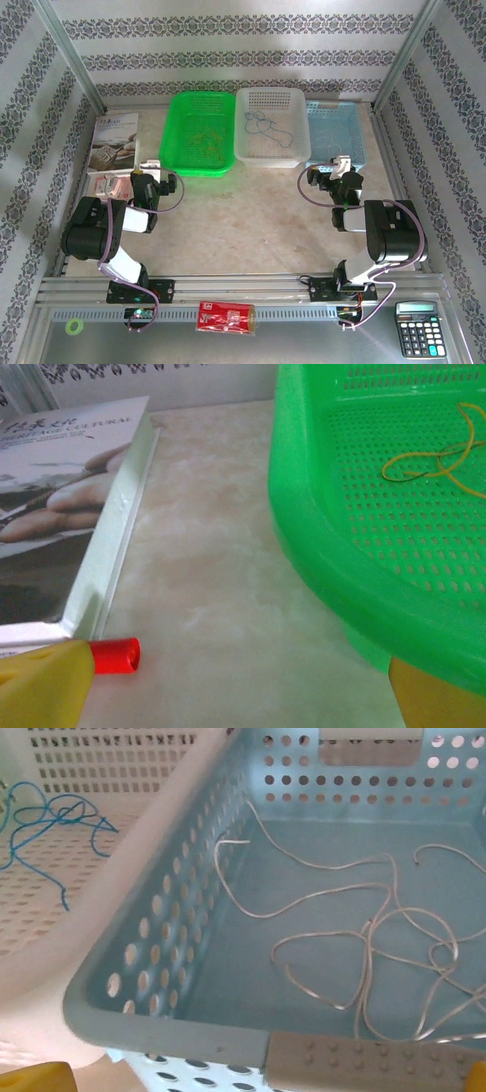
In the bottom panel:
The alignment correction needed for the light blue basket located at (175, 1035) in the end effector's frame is 1.0 inches to the left and 0.0 inches up.
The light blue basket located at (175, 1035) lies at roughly 4.2 inches from the camera.
